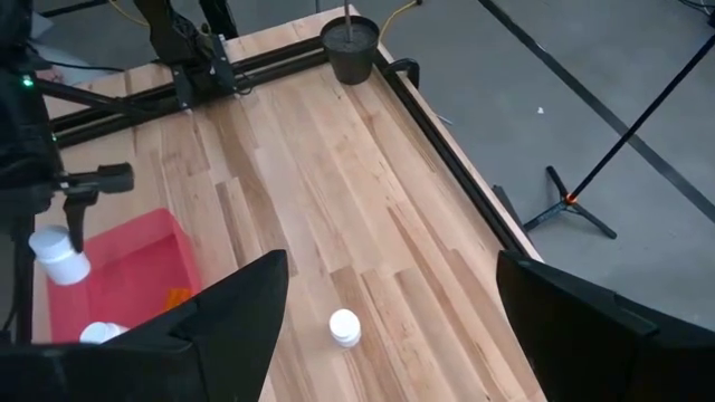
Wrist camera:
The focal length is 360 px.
Operator: Okay, the surface at (x=665, y=218) versus the surface at (x=13, y=78): which one's closer to the camera?
Robot: Of the two, the surface at (x=665, y=218) and the surface at (x=13, y=78), the one nearest the camera is the surface at (x=13, y=78).
Operator: What distance separates the surface at (x=215, y=174) from the camera? (Unit: centimeters)
Robot: The surface at (x=215, y=174) has a depth from the camera of 68.6 cm.
Operator: Next: depth of the surface at (x=582, y=146) minus depth of the surface at (x=264, y=82). (Unit: centimeters)
Robot: The camera's distance to the surface at (x=582, y=146) is greater than its distance to the surface at (x=264, y=82) by 94.3 cm.
Operator: how far away is the surface at (x=264, y=82) from the surface at (x=582, y=146)
(Unit: centimeters)
Robot: The vector from the surface at (x=582, y=146) to the surface at (x=264, y=82) has a length of 159.0 cm.
Operator: How far back from the lens is the surface at (x=251, y=56)? (Unit: centimeters)
Robot: From the lens, the surface at (x=251, y=56) is about 84.0 cm away.
Operator: what is distance of the surface at (x=104, y=217) to the camera
(Unit: centimeters)
Robot: The distance between the camera and the surface at (x=104, y=217) comes out to 64.7 cm.
